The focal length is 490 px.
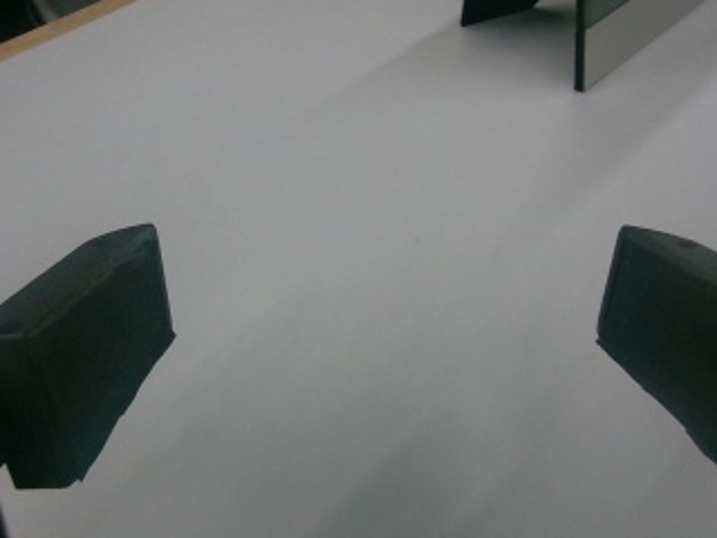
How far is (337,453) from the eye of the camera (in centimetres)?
14.0

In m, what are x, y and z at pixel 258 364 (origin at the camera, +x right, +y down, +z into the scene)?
(-0.033, 0.032, 0.161)

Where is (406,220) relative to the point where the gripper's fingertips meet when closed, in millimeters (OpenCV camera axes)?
(16, -15, 90)

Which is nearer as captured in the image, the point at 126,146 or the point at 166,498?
the point at 166,498

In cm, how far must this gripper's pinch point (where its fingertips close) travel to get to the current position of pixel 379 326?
6.3

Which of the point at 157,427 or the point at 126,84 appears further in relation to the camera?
the point at 126,84

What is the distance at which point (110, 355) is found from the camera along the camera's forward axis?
0.075m

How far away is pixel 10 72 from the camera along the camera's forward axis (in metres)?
0.326

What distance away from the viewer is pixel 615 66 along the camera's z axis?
9.81 inches

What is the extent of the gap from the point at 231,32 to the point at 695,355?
33.7 centimetres

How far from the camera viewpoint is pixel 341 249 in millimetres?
191

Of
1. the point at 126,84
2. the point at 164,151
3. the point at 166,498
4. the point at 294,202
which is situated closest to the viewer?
the point at 166,498

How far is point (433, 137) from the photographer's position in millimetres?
231

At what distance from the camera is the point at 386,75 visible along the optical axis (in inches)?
10.70

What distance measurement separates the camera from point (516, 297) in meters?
0.168

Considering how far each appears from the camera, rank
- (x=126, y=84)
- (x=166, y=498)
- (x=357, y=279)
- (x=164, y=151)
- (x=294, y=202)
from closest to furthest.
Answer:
(x=166, y=498), (x=357, y=279), (x=294, y=202), (x=164, y=151), (x=126, y=84)

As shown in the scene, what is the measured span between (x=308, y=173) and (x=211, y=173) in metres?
0.047

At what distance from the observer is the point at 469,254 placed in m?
0.183

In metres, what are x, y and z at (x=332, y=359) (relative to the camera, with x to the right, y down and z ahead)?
(-0.009, 0.030, 0.160)

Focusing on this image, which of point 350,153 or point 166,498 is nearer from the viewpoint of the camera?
point 166,498

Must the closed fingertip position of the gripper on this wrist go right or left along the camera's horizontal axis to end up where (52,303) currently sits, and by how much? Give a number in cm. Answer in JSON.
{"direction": "left", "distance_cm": 4.5}

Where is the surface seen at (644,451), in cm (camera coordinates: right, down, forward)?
(7.8, 5.0, 13.2)

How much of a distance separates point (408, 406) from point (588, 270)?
82mm

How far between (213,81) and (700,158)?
0.253 meters

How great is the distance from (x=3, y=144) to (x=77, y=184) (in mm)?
74

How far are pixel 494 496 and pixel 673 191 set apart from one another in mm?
143

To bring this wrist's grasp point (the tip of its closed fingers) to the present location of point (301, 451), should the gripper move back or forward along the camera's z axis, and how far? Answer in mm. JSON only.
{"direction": "forward", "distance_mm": 33}
